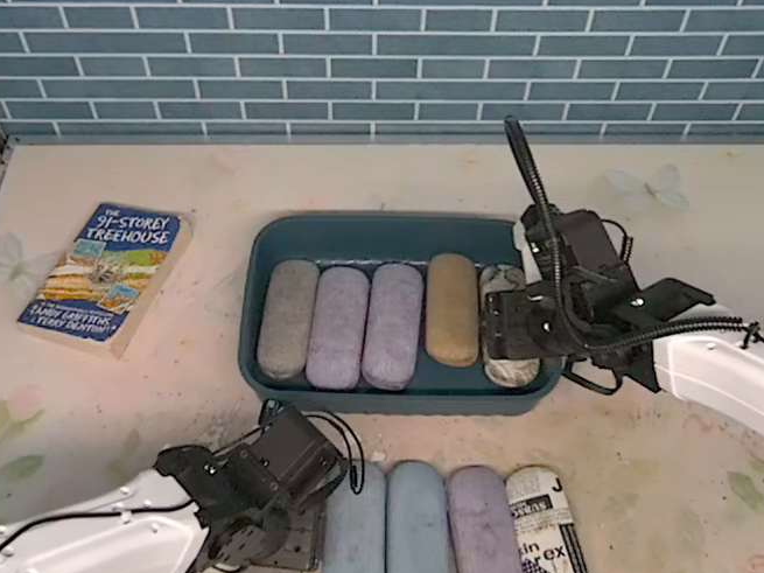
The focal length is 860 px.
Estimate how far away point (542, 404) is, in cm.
96.3
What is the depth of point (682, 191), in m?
1.192
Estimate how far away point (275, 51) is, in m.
1.153
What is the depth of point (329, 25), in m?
1.121
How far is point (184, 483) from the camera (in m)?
0.613
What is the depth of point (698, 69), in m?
1.175
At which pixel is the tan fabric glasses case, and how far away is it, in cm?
(451, 278), 105.3 cm
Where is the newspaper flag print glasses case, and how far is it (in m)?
(554, 568), 0.826 m
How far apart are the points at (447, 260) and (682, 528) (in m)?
0.399
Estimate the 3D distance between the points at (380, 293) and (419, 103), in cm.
33.5
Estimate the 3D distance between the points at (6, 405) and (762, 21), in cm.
104.4
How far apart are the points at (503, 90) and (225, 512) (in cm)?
77.4
